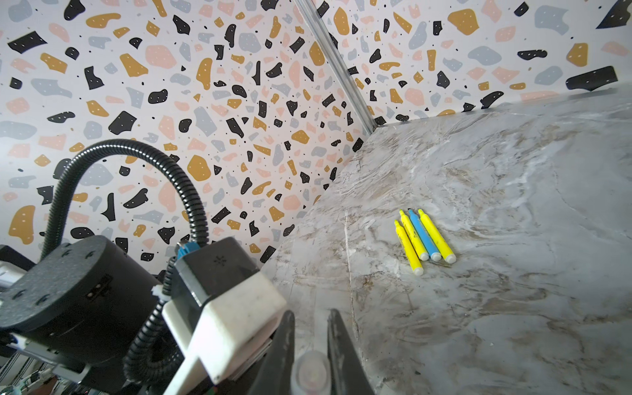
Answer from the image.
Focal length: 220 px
Answer left or right: which side of the hand is the yellow pen at (448, 255) on in the photo?
right
Hey, can you tell whether the blue pen at (424, 236) is left or right of the gripper in this picture?
right
